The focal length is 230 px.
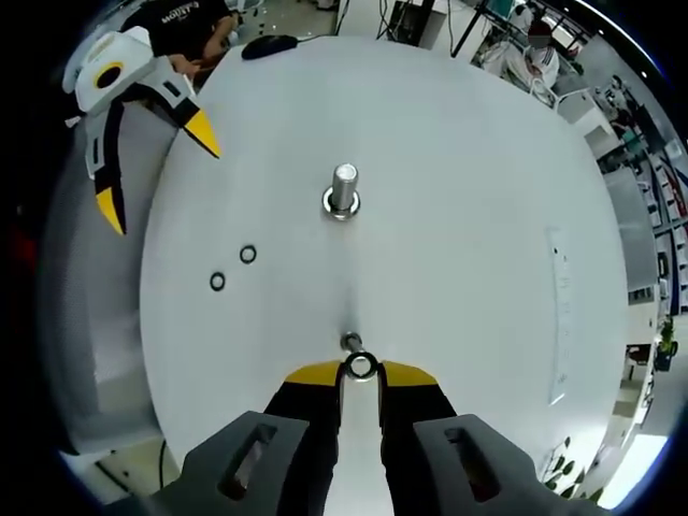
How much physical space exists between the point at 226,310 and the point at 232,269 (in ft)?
0.133

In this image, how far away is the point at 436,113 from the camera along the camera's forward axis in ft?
0.889

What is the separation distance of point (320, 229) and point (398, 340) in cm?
13.0

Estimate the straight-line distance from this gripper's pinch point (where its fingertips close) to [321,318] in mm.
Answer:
84

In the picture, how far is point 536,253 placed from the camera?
0.248m

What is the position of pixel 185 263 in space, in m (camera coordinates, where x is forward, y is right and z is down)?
(0.195, -0.176, 0.001)

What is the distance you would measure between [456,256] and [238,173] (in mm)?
258

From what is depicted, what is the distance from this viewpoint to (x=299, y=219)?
217 millimetres

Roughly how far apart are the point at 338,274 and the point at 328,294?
2.0 centimetres

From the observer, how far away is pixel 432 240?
0.752ft

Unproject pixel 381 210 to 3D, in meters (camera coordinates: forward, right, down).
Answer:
(0.228, 0.030, -0.054)

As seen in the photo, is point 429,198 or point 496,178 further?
point 496,178

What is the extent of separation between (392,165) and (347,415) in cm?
27.1

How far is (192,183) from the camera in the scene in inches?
8.29

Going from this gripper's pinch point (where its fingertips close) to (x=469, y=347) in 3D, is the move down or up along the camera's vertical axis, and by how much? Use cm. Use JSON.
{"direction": "down", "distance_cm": 3.0}

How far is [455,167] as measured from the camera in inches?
9.97

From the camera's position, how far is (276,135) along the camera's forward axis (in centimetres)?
23.3

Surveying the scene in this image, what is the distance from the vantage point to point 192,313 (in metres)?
0.187

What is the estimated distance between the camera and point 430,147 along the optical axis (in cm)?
25.4

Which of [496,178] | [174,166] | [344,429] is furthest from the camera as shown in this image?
[496,178]

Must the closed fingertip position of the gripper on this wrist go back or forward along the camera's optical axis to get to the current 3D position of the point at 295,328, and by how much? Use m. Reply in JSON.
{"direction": "forward", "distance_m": 0.072}

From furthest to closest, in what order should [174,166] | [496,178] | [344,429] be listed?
[496,178] > [174,166] > [344,429]

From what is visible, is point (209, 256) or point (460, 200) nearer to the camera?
point (209, 256)

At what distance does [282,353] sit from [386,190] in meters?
0.194

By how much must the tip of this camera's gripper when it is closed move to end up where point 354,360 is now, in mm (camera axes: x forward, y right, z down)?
(-4, -3, -6)

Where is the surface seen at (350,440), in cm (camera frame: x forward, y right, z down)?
(18.1, -0.1, 18.1)

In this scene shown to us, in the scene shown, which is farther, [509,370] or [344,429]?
[509,370]
